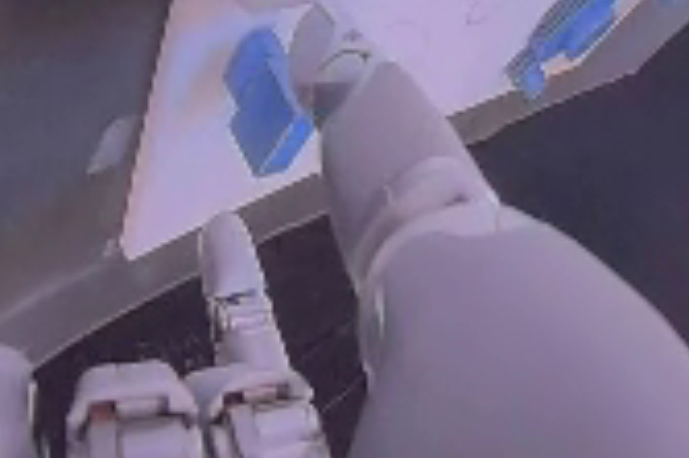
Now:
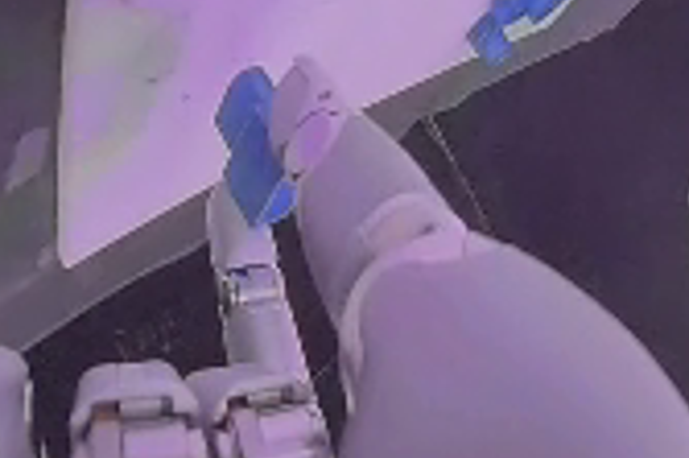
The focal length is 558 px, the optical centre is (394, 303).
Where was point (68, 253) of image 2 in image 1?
[130, 247]
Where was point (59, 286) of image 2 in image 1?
[116, 280]
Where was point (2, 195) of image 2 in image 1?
[82, 180]
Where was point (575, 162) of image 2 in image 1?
[597, 203]
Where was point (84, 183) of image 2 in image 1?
[159, 177]
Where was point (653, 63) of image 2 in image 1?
[675, 108]
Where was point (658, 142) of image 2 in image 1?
[678, 185]
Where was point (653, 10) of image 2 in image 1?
[676, 55]
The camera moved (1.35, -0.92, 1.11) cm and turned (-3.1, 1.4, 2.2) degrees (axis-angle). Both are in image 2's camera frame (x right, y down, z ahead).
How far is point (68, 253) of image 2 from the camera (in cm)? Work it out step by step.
Same point in image 1: (130, 247)
Lens distortion: too large to triangulate
Depth by eye ≈ 18.1 cm
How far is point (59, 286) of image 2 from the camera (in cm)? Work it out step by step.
Same point in image 1: (116, 280)
Lens distortion: too large to triangulate
Depth by eye ≈ 20.3 cm
